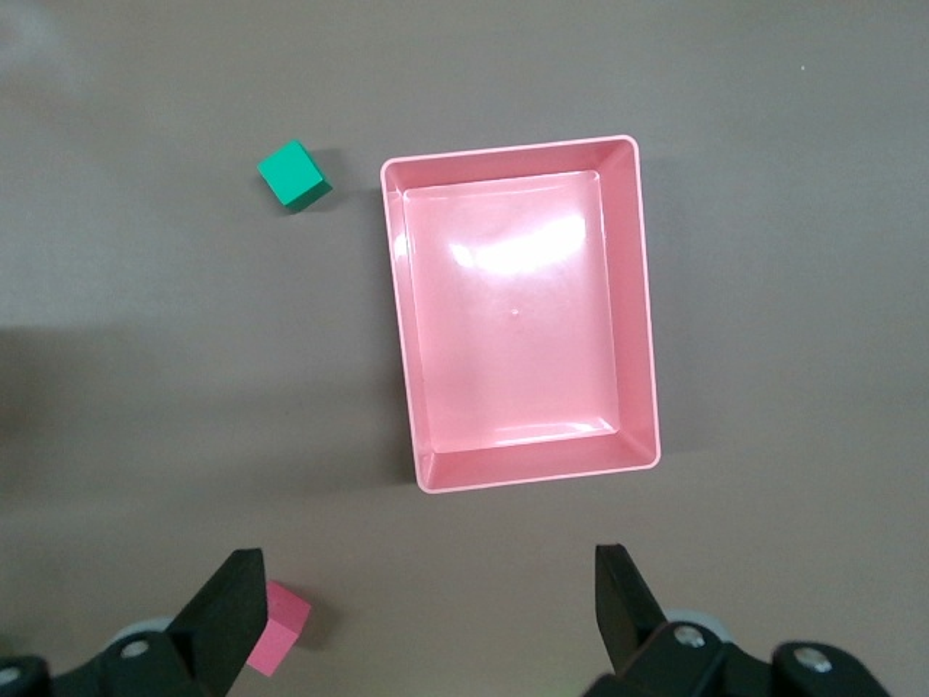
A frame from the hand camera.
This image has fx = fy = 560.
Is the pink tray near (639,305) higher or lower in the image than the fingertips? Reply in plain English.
The pink tray near (639,305) is higher in the image.
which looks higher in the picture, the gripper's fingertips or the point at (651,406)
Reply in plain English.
In the picture, the point at (651,406) appears higher than the gripper's fingertips.
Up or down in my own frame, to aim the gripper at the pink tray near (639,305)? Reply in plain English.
In the end effector's frame, the vertical direction toward the pink tray near (639,305) is up.
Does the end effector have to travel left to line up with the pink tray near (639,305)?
No.
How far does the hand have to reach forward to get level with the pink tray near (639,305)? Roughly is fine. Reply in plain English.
The approach-axis offset between the TCP and the pink tray near (639,305) is 16 inches.
